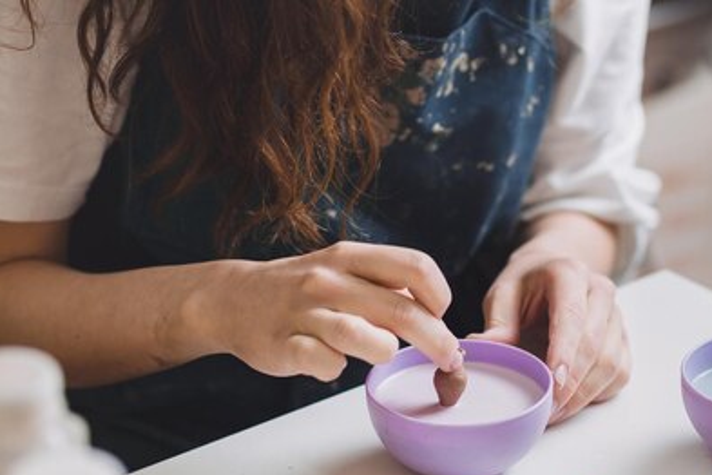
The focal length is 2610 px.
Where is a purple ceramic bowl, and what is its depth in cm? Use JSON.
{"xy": [462, 437], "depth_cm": 155.1}
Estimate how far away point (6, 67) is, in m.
1.716
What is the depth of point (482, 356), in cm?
166.7
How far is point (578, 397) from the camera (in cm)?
165.5
